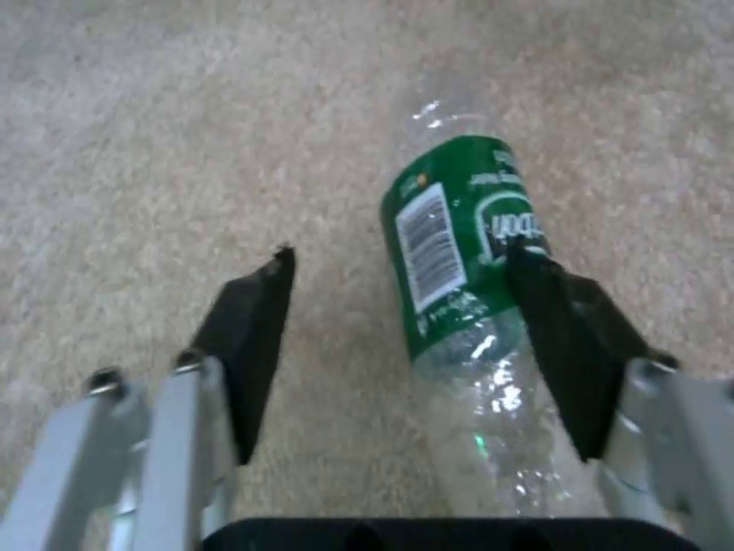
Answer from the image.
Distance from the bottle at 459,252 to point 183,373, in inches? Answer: I get 3.0 inches.
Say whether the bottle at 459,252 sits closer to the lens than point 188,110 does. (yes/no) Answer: Yes.
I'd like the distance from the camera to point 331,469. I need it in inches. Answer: It's about 5.8 inches away.
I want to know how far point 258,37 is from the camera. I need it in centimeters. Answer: Looks like 22.1 centimeters.
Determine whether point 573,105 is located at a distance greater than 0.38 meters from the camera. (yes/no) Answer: No.
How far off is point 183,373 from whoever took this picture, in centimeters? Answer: Close to 7.9 centimeters.
